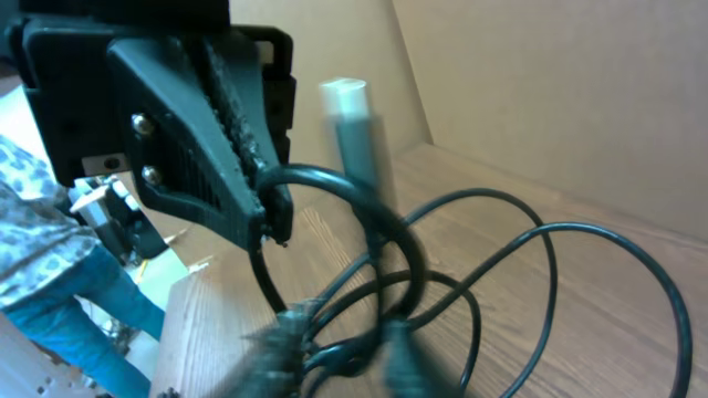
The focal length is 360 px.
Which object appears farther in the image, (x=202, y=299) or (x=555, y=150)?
(x=202, y=299)

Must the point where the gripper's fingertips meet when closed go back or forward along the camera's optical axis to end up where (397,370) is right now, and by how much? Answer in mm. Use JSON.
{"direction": "back", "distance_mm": 21}

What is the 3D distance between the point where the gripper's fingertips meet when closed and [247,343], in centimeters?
60.8

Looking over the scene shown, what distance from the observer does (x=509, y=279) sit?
52.3 centimetres

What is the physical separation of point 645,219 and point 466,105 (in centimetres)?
39.0

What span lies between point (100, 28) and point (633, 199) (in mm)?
631

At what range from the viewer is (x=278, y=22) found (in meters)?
0.795

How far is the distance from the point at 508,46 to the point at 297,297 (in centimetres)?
57.5

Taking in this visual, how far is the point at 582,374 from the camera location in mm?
379

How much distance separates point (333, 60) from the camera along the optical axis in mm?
865

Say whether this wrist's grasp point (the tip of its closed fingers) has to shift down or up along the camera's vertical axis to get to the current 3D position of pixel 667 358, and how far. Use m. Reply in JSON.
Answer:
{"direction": "down", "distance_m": 0.129}

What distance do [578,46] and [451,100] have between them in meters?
0.345

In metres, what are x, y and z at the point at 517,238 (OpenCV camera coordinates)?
(0.257, 0.063, 0.554)

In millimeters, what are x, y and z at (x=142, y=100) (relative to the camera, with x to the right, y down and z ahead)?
(-67, -31, 113)

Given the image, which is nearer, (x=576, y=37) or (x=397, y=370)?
(x=397, y=370)

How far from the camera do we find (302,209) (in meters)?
1.001

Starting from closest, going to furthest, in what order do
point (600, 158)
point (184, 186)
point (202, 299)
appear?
1. point (184, 186)
2. point (600, 158)
3. point (202, 299)

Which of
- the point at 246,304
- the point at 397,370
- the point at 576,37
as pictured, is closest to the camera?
the point at 397,370

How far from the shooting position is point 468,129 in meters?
0.811

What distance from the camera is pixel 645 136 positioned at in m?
0.452

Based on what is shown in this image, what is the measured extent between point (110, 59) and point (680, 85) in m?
0.522

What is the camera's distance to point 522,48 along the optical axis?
55.6 cm

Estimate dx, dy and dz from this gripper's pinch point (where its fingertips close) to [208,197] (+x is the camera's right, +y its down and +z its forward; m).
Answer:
(-0.047, -0.035, 0.022)

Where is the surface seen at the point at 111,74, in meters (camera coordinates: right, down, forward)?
(-0.081, -0.041, 0.120)

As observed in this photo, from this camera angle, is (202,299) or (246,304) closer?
(246,304)

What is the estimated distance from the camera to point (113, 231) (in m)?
3.217

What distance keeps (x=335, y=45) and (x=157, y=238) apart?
2.932m
